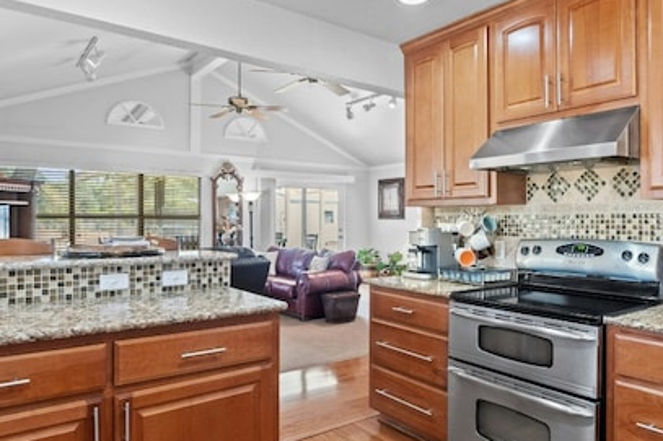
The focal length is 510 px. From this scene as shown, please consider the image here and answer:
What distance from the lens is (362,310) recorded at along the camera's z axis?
694 cm

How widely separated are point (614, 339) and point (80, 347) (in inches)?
73.6

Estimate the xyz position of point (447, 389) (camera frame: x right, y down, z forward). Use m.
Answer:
(0.59, 0.87, 2.51)

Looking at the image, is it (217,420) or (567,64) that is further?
(567,64)

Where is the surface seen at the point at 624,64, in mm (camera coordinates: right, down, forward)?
(1294, -689, 2142)

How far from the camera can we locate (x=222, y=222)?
8.97 m

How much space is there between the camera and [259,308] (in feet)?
6.60

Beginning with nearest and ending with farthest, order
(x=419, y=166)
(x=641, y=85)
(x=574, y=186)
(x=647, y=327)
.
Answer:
(x=647, y=327) < (x=641, y=85) < (x=574, y=186) < (x=419, y=166)

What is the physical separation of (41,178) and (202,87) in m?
2.85

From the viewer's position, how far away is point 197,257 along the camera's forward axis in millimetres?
2465

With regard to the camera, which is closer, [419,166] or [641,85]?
[641,85]

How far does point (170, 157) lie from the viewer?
850 centimetres

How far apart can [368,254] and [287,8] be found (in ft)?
24.0

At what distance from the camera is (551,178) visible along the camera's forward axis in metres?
2.76

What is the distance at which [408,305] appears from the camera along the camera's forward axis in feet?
9.03

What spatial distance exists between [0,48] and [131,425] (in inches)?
177

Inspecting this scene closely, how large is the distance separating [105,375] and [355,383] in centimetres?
242

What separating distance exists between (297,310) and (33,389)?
4.77 m

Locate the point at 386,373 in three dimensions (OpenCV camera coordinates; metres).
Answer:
(0.33, 0.90, 2.93)

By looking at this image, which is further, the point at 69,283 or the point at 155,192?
the point at 155,192

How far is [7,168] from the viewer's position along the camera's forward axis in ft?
24.1

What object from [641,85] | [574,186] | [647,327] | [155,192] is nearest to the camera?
[647,327]

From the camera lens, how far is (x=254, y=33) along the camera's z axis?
9.23 ft
